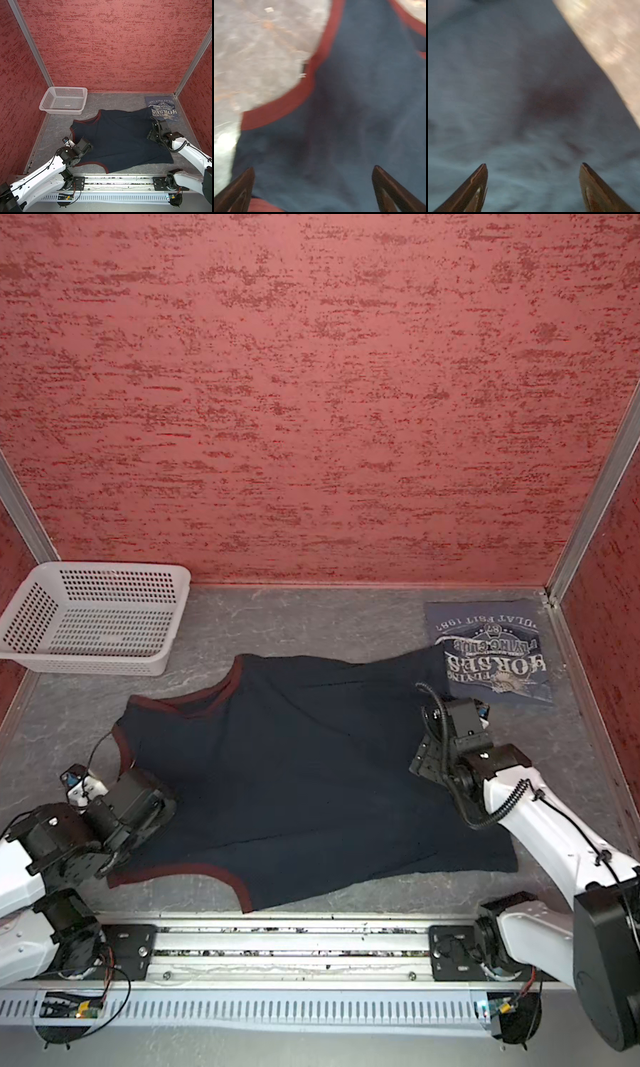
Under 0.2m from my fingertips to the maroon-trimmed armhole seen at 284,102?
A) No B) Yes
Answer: B
